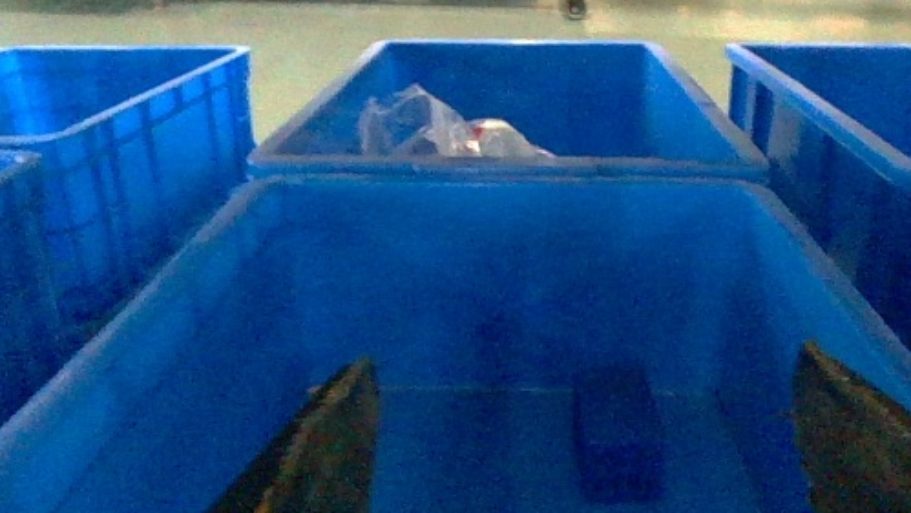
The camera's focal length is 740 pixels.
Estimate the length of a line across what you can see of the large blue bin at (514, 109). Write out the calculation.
Actual size ≈ 34.5 cm
Edge pixels: (304, 108), (718, 111)
Size in the image = √((718 - 304)² + (111 - 108)²) = 414 px
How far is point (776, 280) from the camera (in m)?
0.395
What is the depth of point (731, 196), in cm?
45.3
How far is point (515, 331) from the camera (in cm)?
49.7
